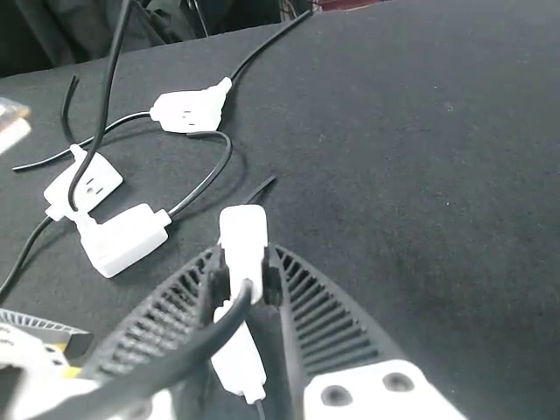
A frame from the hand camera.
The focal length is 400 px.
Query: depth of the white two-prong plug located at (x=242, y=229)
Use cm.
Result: 12.9 cm.
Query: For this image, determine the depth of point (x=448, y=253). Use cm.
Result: 22.9 cm.
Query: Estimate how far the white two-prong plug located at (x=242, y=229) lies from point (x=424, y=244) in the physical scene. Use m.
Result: 0.145 m.
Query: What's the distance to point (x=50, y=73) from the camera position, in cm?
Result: 42.8 cm.
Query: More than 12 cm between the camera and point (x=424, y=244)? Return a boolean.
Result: True
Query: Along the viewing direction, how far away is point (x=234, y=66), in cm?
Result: 37.4 cm.
